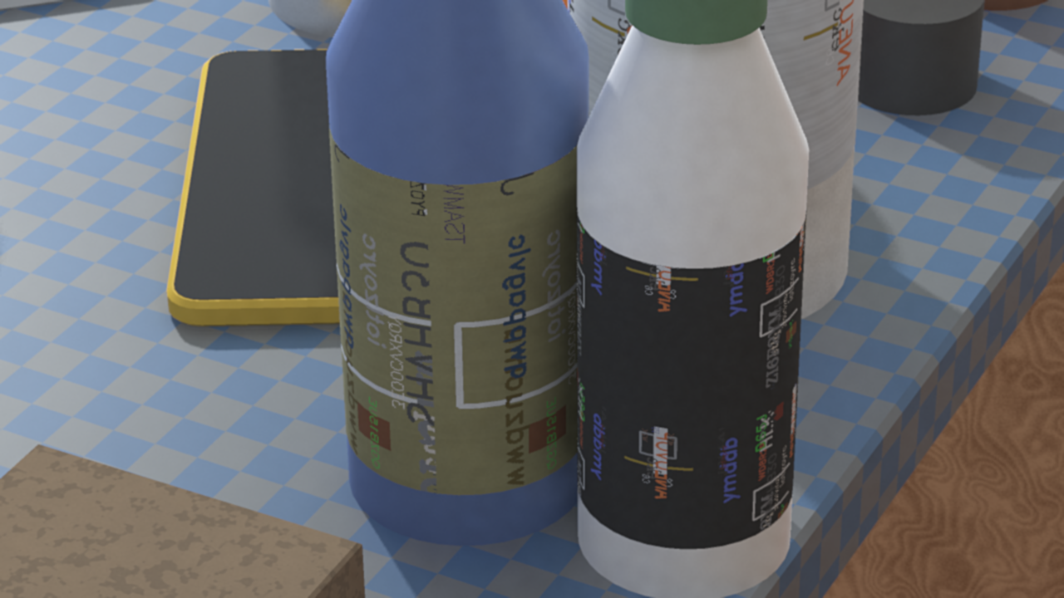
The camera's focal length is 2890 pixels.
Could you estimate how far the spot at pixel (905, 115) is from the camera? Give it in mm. roughly 857 millimeters
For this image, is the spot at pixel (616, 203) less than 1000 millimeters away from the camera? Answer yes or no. yes
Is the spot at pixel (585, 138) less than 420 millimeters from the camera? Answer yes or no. no
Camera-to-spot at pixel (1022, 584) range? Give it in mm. roughly 1472 millimeters
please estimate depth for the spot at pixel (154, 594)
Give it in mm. roughly 594 millimeters
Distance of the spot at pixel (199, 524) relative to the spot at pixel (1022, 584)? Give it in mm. roughly 921 millimeters
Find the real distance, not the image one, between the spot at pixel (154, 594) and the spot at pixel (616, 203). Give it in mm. roughly 127 millimeters
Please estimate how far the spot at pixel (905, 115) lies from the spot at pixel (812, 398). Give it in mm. roughly 152 millimeters
